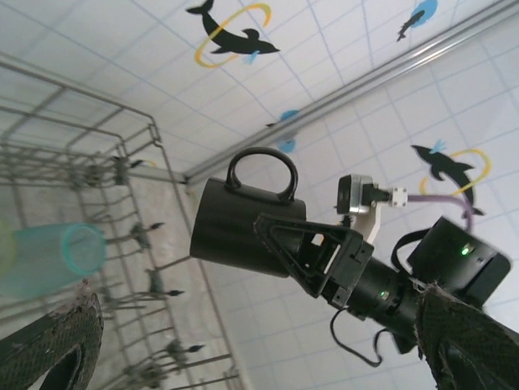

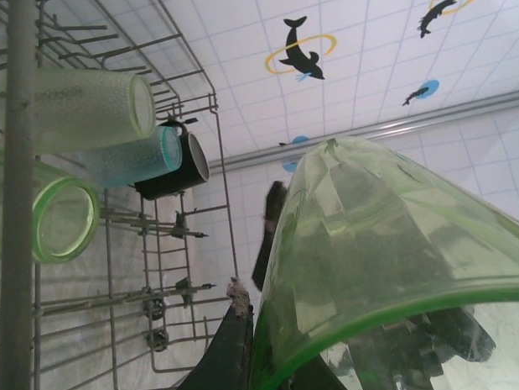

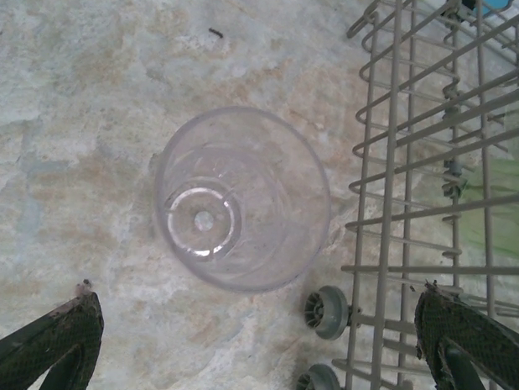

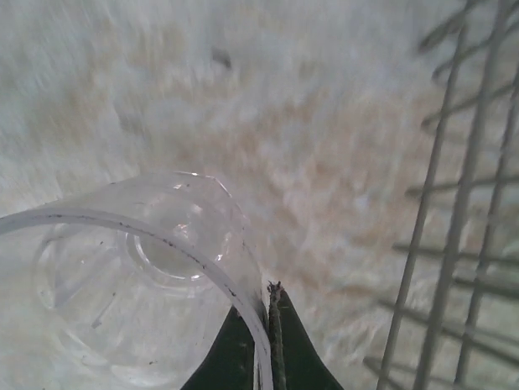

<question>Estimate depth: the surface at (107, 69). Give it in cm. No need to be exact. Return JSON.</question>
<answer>{"value_cm": 18}</answer>
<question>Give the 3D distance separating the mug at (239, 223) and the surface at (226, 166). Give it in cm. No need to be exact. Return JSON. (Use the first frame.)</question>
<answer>{"value_cm": 57}</answer>
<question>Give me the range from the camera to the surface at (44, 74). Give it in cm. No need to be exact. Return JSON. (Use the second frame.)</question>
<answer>{"value_cm": 27}</answer>
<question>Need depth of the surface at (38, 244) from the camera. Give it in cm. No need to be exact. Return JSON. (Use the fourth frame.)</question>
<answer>{"value_cm": 16}</answer>
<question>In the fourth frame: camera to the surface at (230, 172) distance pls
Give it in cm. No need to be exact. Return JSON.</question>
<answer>{"value_cm": 19}</answer>
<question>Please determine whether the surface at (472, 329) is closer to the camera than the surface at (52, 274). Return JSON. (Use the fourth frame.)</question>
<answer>{"value": false}</answer>
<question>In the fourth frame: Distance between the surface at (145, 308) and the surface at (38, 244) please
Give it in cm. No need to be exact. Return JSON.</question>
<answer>{"value_cm": 6}</answer>
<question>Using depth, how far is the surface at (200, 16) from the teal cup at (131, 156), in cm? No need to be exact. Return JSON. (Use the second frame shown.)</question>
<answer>{"value_cm": 24}</answer>
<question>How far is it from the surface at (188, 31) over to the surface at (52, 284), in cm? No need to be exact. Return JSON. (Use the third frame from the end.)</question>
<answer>{"value_cm": 39}</answer>
